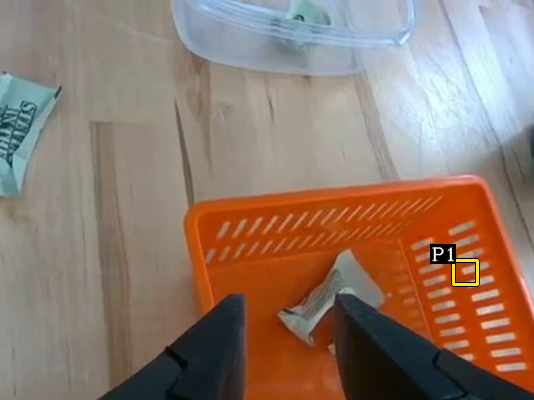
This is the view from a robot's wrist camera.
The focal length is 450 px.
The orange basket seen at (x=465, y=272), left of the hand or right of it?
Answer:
right
